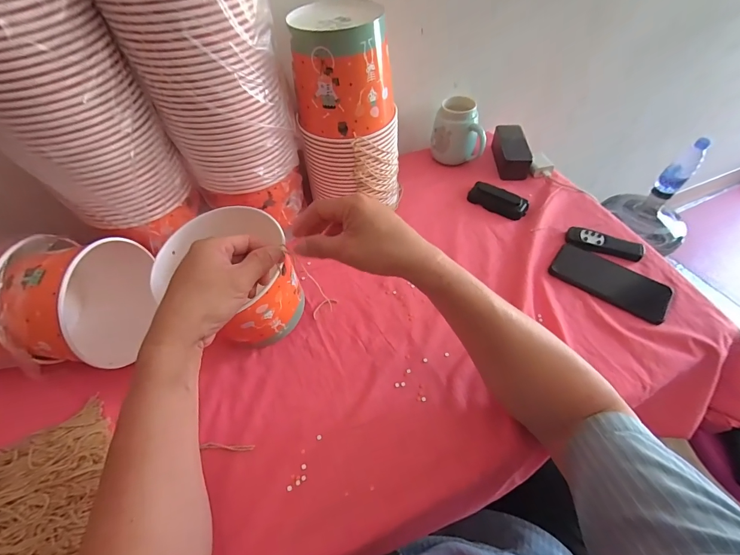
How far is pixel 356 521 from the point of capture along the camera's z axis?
0.374 metres

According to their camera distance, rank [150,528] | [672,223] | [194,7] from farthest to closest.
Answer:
[672,223], [194,7], [150,528]

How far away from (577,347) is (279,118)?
51.9cm

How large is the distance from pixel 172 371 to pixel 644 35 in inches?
65.25

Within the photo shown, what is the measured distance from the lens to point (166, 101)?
402mm

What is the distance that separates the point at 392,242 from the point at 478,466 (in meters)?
0.280

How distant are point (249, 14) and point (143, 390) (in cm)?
38.6

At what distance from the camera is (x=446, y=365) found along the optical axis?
47.1 cm

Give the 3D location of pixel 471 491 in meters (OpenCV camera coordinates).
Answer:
(0.114, 0.240, 0.385)

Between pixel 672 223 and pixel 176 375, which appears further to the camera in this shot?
pixel 672 223

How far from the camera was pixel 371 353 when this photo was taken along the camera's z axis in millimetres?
484

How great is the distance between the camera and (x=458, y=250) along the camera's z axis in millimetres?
596

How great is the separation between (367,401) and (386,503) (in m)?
0.113

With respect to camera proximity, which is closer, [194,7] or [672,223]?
[194,7]

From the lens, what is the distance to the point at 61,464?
387 millimetres

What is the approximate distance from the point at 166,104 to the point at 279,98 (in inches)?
5.31

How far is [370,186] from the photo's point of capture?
0.572m

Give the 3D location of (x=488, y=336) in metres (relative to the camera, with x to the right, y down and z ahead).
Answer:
(0.121, 0.060, 0.349)

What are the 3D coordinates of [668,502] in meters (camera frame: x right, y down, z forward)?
(0.212, 0.160, 0.243)

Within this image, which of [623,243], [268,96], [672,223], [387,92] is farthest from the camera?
[672,223]

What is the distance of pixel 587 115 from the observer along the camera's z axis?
4.821 feet

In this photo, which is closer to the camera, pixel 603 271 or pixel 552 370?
pixel 552 370

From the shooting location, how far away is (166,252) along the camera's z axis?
1.403ft
